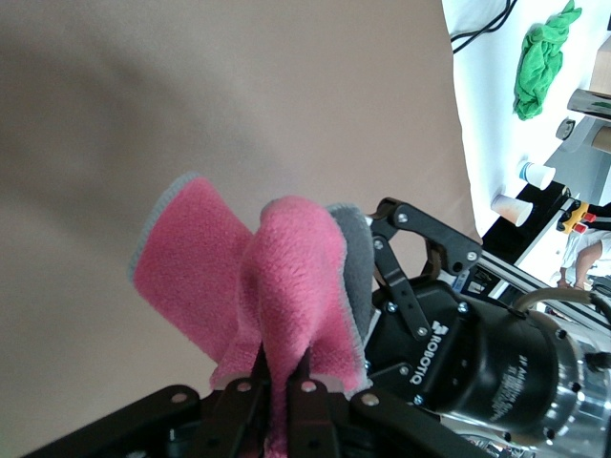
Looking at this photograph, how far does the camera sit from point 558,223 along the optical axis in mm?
1630

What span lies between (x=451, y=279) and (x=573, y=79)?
112.2 centimetres

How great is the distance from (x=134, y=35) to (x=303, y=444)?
0.367 meters

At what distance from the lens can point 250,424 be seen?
98 mm

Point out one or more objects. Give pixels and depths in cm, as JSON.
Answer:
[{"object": "cloth", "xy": [286, 267], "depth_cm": 13.8}]

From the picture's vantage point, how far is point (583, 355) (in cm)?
20.6

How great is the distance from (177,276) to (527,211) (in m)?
1.104

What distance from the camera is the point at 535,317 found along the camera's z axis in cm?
22.6

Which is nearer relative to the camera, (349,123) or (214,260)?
(214,260)

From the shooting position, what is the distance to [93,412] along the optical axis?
50.6cm

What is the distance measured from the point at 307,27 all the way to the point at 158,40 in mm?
177

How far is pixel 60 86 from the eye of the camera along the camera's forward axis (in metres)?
0.314

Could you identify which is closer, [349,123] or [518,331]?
[518,331]

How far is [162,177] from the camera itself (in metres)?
0.410

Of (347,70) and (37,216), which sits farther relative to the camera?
(347,70)

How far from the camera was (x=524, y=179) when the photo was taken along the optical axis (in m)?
1.077

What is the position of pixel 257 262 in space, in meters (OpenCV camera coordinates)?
(-0.019, 0.011, 0.139)

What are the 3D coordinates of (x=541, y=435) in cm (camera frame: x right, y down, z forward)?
(12.7, 11.0, 19.9)
